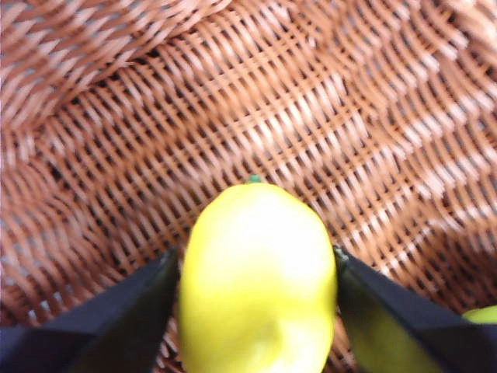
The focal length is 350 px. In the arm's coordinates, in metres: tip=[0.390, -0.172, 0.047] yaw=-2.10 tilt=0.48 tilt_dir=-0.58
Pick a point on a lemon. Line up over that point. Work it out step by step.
Lemon: pixel (258, 287)
Going straight down, the gripper lands at: (254, 258)
Offset right in the picture: about -0.001 m
Offset up in the picture: about -0.005 m
Picture right, in the arm's axes = (cos(yaw), sin(yaw)) = (cos(-2.10), sin(-2.10)) = (-0.505, -0.863)
Picture up, in the arm's axes = (-sin(yaw), cos(yaw)) = (0.863, -0.505)
Move = offset right * picture right + offset up * picture up = -0.001 * (-0.505, -0.863) + (-0.005) * (0.863, -0.505) = (-0.004, 0.003) m
Target = tip + move = (0.390, -0.172) + (-0.004, 0.003) = (0.386, -0.169) m
Length of the move = sqrt((-0.004)^2 + 0.003^2) = 0.005 m
Lined up before moving (within 0.02 m)? 0.005 < 0.02, so yes
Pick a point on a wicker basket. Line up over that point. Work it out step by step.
Wicker basket: pixel (144, 105)
Going straight down, the gripper lands at: (254, 258)
Offset right in the picture: about -0.051 m
Offset up in the picture: about 0.069 m
Picture right, in the arm's axes = (cos(yaw), sin(yaw)) = (cos(-2.10), sin(-2.10)) = (-0.505, -0.863)
Picture up, in the arm's axes = (-sin(yaw), cos(yaw)) = (0.863, -0.505)
Move = offset right * picture right + offset up * picture up = -0.051 * (-0.505, -0.863) + 0.069 * (0.863, -0.505) = (0.085, 0.009) m
Target = tip + move = (0.390, -0.172) + (0.085, 0.009) = (0.475, -0.163) m
Length of the move = sqrt(0.085^2 + 0.009^2) = 0.085 m
Lined up before moving (within 0.02 m)? 0.085 >= 0.02, so no
